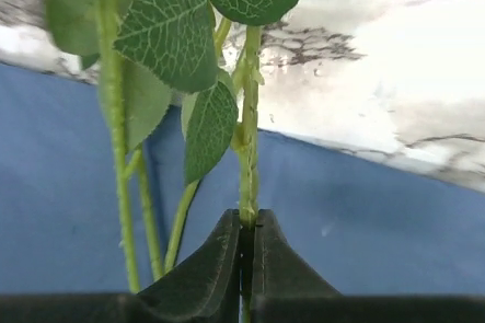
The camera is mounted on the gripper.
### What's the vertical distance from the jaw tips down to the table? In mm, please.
62 millimetres

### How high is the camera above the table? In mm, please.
202 millimetres

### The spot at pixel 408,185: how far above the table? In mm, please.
0 millimetres

